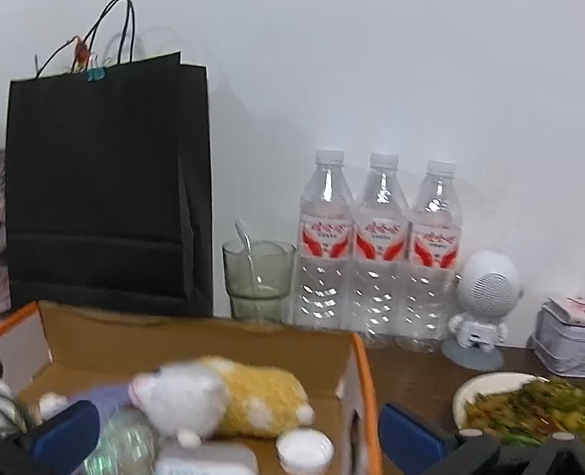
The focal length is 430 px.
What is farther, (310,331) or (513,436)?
(310,331)

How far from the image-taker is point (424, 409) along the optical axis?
382mm

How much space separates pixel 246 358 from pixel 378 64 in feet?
1.209

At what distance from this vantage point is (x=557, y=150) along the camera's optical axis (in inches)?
18.47

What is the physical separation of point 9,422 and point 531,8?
0.688 metres

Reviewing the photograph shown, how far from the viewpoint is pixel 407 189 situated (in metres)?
0.506

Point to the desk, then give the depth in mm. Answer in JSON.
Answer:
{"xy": [417, 367], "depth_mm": 465}

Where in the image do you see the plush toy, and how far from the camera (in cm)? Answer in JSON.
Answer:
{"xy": [221, 396], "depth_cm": 26.1}

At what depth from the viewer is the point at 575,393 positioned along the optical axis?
28.5 cm

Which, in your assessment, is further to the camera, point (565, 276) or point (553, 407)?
point (565, 276)

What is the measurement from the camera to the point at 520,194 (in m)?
0.490

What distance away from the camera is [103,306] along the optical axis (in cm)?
46.3

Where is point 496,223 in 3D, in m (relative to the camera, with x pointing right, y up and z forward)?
(0.260, 0.025, 0.503)

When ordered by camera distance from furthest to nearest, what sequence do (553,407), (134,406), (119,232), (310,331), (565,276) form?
(565,276) → (119,232) → (310,331) → (553,407) → (134,406)

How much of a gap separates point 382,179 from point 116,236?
30.6 cm

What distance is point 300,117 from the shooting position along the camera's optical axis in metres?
0.511

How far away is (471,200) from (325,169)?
0.617ft

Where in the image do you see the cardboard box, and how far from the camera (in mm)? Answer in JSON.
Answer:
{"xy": [193, 335], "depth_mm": 378}

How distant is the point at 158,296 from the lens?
455mm

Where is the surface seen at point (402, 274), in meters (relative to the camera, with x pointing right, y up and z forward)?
(0.126, -0.040, 0.480)
